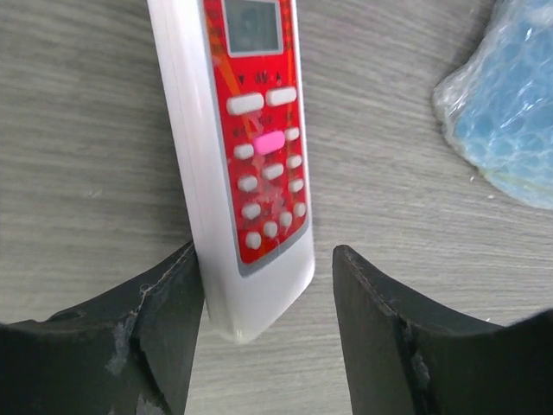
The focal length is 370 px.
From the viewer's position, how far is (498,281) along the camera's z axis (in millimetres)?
240

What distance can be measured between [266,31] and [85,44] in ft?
0.190

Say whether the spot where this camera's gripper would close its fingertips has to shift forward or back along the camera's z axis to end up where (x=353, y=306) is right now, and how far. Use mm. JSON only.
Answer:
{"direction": "back", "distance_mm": 40}

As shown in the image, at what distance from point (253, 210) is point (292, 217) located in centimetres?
2.1

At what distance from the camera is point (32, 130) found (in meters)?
0.119

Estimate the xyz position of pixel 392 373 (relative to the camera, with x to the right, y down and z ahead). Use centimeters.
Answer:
(2.4, 3.4, 7.6)

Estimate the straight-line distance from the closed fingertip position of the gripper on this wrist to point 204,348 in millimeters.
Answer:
58

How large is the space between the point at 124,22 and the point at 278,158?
0.217ft

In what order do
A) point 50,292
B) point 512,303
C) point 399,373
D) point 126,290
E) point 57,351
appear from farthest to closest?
1. point 512,303
2. point 50,292
3. point 126,290
4. point 399,373
5. point 57,351

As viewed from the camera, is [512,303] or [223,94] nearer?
[223,94]

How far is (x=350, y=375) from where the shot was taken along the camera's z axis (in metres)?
0.117

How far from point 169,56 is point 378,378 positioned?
9.5cm

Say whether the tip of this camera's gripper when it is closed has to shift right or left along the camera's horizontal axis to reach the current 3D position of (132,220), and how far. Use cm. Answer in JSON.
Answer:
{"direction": "left", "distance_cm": 5.1}

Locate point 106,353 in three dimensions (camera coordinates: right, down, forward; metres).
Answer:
(-0.028, 0.024, 0.062)

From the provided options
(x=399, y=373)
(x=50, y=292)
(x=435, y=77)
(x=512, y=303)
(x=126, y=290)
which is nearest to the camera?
(x=399, y=373)

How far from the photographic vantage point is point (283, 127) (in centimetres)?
12.6

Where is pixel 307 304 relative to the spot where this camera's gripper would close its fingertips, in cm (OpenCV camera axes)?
(1.8, 3.1, 3.4)

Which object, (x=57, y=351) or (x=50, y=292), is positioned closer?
(x=57, y=351)

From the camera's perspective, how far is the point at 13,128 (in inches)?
4.59

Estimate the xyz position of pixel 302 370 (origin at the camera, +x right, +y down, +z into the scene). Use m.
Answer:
(0.014, 0.086, 0.196)

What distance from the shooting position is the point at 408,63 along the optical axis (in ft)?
0.542

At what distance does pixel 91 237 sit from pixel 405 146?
0.142 meters

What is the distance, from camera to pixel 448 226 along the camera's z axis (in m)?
0.206

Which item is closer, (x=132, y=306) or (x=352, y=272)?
(x=132, y=306)

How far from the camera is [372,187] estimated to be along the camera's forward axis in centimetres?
17.8

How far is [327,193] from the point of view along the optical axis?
16.9 cm

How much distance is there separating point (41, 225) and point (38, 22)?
6.5 cm
